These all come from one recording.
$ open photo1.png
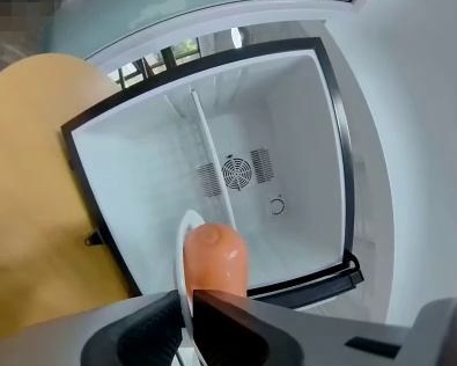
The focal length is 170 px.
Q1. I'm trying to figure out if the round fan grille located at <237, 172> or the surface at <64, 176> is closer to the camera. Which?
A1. the surface at <64, 176>

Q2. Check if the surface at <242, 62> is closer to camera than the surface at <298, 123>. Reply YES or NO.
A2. YES

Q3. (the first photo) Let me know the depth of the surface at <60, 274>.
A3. 15.8cm

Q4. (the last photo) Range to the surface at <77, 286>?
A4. 17.9cm

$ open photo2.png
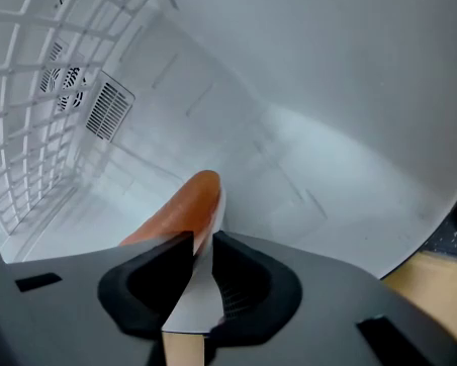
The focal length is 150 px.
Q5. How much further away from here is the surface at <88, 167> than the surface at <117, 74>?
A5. 7.7cm

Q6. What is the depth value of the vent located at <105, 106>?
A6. 16.3cm

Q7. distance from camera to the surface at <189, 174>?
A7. 24.6cm

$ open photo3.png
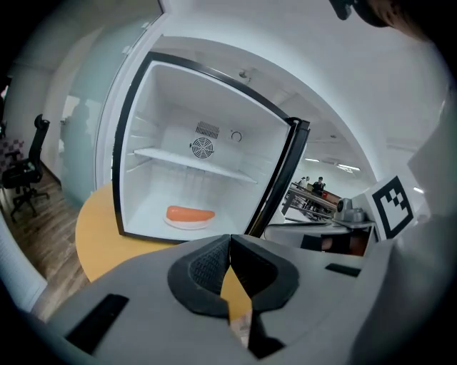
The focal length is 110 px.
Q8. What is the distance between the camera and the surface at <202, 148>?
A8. 41.3cm

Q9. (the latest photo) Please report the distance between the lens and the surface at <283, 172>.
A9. 28.4cm

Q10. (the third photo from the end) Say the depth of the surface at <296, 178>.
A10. 44.1cm

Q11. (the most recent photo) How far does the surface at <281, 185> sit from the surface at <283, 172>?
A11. 3.7cm

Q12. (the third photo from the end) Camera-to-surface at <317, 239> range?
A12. 38.0cm

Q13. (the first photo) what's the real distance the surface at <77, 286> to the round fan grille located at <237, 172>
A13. 44.0cm

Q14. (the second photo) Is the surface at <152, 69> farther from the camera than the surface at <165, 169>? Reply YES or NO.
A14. NO

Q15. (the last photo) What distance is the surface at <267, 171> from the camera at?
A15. 31.6cm

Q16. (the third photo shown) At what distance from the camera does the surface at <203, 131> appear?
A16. 39.6cm

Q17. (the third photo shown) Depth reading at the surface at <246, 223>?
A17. 35.4cm

